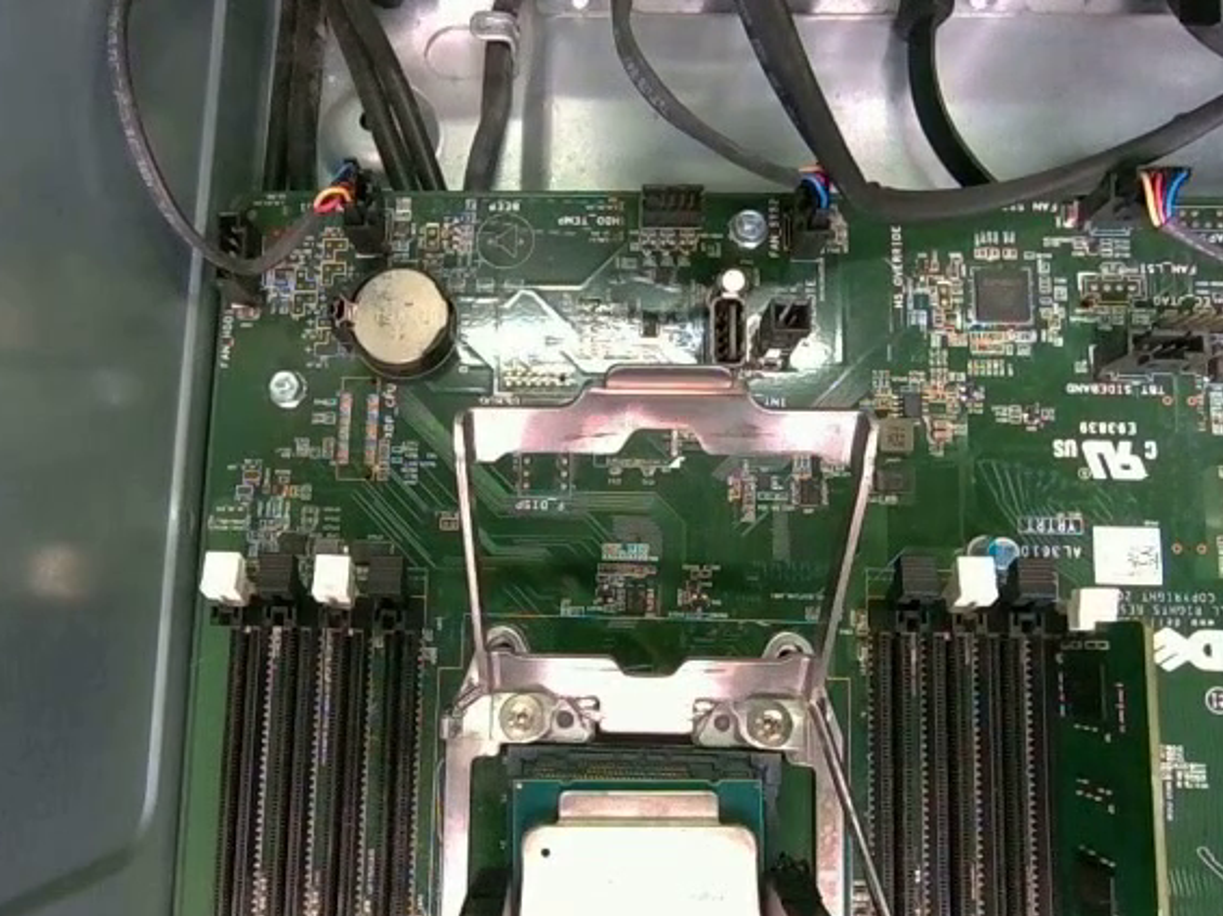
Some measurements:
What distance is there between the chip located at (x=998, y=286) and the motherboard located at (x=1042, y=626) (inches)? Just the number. 2.8
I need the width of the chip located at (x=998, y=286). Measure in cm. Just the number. 1.1
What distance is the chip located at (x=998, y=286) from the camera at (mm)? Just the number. 174
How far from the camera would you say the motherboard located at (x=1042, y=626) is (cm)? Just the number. 15.4
